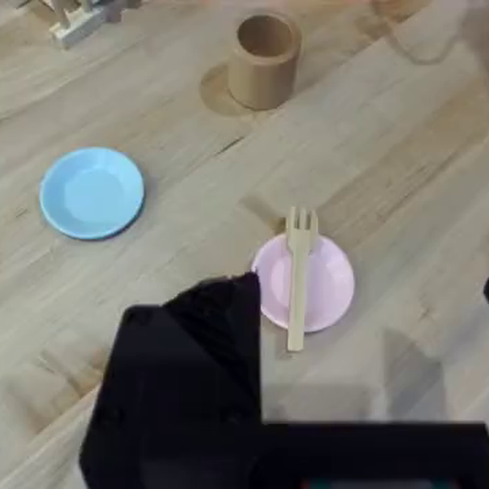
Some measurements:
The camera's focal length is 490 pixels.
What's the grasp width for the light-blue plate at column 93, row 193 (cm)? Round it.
8 cm
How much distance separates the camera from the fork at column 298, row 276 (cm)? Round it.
37 cm
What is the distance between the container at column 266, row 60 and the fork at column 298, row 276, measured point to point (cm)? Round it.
17 cm
